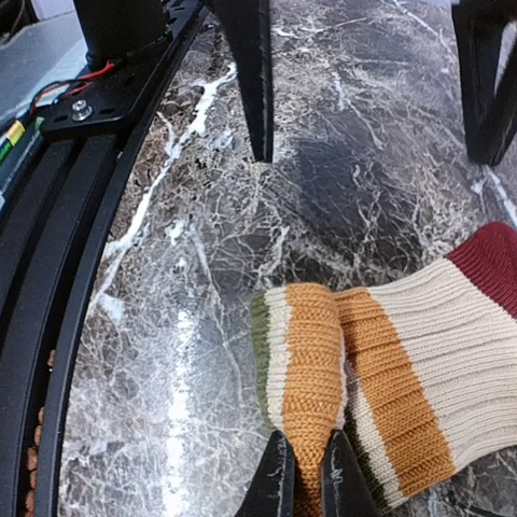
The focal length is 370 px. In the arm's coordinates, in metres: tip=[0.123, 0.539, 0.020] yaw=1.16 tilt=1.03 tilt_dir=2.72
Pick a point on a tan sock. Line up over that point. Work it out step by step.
Tan sock: at (479, 355)
Spot straight below the gripper: (308, 446)
Offset right in the image: about 0.057 m
Offset up in the image: about 0.026 m
Image right, in the arm's axes = (cos(yaw), sin(yaw)) = (cos(1.16), sin(1.16)) = (0.399, 0.917)
Image up, in the arm's axes = (-sin(yaw), cos(yaw)) = (-0.917, 0.399)
Move = offset right * image right + offset up * image up = 0.057 * (0.399, 0.917) + 0.026 * (-0.917, 0.399) = (-0.001, 0.063) m
Target = tip + move = (0.123, 0.539) + (-0.001, 0.063) = (0.122, 0.602) m
Distance to move = sqrt((-0.001)^2 + 0.063^2) = 0.063 m
Lined up already (within 0.02 m)? 0.063 >= 0.02, so no
